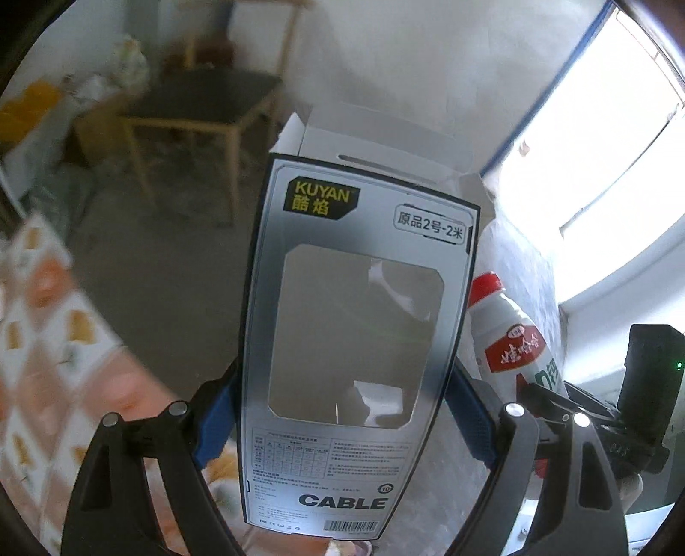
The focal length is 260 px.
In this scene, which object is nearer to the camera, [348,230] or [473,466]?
[348,230]

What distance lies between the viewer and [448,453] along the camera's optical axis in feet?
2.30

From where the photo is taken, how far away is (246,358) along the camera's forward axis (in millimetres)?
86

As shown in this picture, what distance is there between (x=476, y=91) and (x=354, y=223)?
0.93m

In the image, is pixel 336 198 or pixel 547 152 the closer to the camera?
pixel 336 198

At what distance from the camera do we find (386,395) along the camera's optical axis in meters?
0.09

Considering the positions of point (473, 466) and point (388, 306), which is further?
point (473, 466)

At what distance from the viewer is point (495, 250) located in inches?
46.46

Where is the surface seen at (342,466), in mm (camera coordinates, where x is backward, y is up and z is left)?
(-90, -73, 0)

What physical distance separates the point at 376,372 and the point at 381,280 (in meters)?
0.03

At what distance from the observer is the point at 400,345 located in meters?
0.09

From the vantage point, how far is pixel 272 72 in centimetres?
56.9

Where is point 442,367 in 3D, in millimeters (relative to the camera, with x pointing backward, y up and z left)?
(-92, -30, -38)

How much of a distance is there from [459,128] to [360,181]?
3.058ft

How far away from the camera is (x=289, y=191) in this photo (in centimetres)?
8.1

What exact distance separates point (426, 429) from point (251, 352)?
0.247 ft

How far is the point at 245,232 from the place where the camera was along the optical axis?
783 mm
